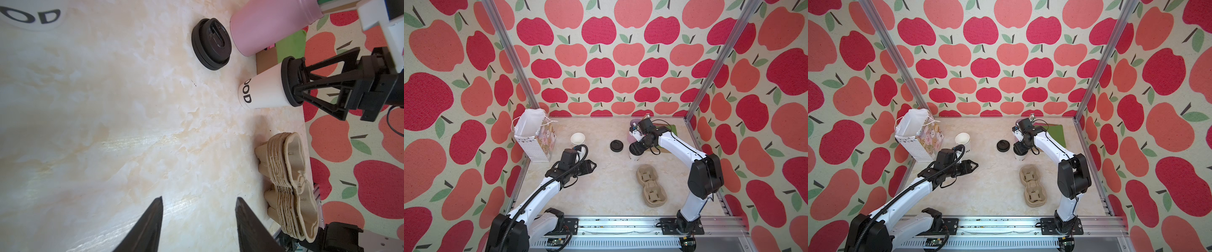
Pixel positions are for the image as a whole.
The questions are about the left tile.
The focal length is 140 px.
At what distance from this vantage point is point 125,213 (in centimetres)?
17.0

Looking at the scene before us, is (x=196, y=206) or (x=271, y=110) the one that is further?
(x=271, y=110)

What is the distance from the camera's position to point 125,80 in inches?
7.32

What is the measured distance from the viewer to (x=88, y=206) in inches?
5.91

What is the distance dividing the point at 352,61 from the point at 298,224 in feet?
0.964

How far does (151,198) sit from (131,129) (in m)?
0.090

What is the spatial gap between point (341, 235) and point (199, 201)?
1.288 feet

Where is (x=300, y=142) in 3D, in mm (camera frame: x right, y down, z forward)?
(244, 44, 341)

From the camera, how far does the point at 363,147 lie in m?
0.538

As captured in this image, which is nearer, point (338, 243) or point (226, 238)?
point (226, 238)

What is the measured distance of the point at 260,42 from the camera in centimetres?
32.5

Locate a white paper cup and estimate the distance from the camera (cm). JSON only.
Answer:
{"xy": [264, 92], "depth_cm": 28.5}

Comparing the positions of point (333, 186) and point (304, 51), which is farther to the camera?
point (333, 186)

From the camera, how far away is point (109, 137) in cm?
16.8

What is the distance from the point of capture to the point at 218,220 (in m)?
0.258

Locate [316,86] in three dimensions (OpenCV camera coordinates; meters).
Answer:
(0.186, -0.055, 0.223)

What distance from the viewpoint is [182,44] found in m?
0.250

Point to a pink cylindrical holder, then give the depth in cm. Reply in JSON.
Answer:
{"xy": [268, 23], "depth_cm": 28.7}

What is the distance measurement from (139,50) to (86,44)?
0.060 m
